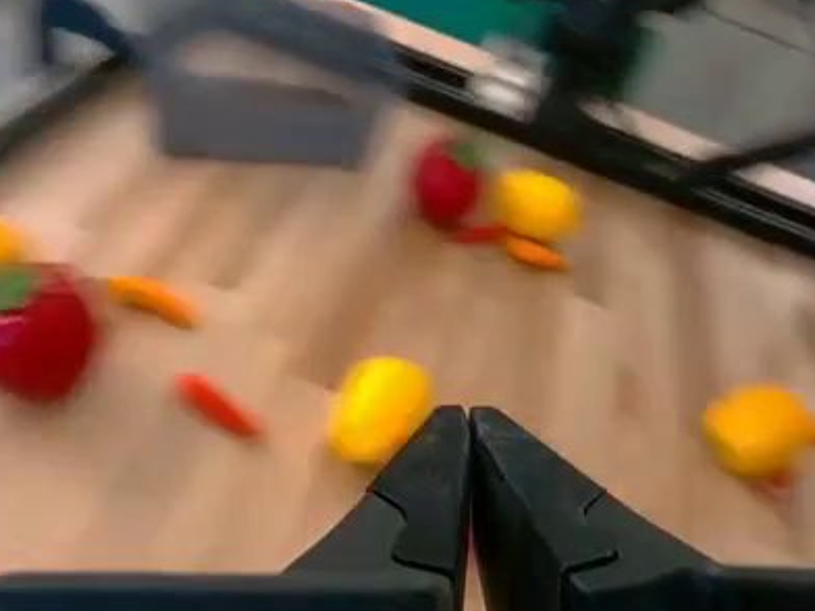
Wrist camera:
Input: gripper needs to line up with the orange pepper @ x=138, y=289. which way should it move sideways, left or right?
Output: Left
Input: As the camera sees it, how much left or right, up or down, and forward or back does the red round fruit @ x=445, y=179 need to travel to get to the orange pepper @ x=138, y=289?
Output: Left: 189 millimeters, down: 88 millimeters, back: 107 millimeters
